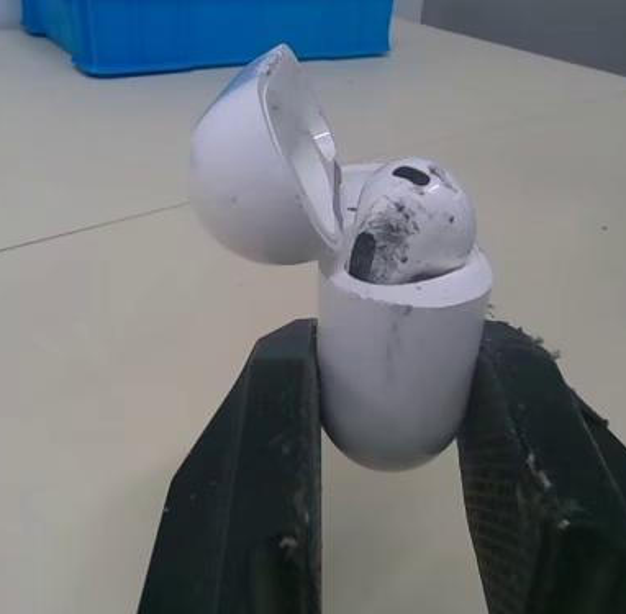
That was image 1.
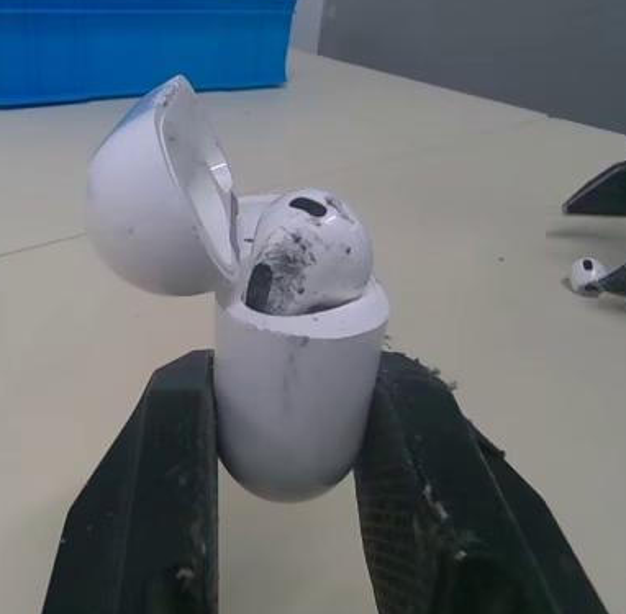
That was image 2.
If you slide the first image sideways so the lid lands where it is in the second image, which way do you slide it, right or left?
Left.

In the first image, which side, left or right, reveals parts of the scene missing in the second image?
Left.

